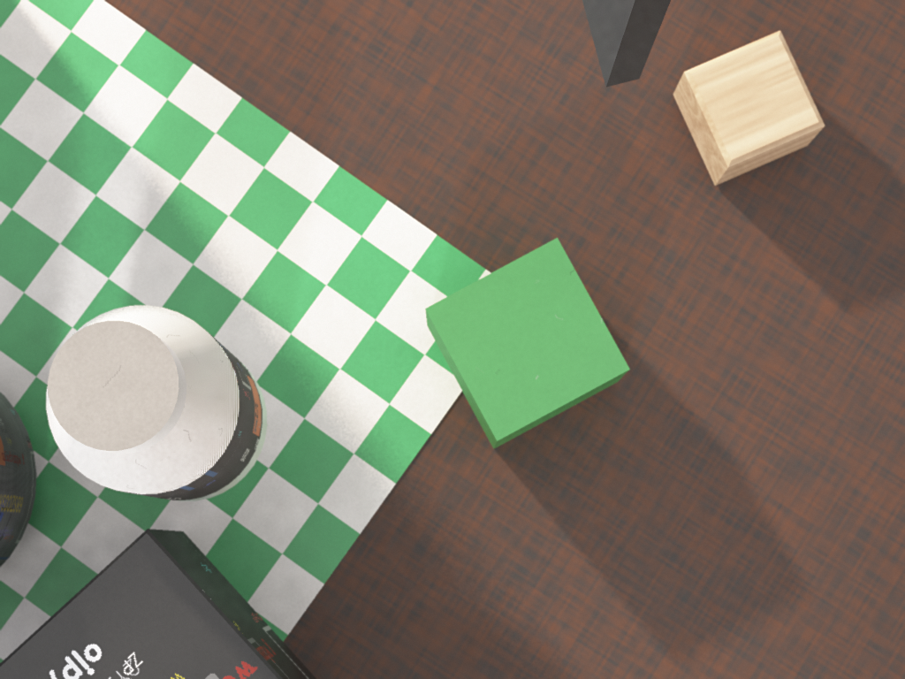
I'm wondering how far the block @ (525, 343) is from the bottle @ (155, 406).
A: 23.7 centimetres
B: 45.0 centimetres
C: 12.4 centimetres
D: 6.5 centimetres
C
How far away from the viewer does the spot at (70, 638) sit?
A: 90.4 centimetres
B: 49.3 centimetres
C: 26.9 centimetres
B
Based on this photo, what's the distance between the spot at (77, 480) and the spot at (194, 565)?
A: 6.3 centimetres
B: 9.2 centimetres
A
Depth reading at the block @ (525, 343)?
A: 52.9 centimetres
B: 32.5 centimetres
A
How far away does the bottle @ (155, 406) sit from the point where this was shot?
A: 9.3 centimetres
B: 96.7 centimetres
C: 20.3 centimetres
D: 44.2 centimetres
D
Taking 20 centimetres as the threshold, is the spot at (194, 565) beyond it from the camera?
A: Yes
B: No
A
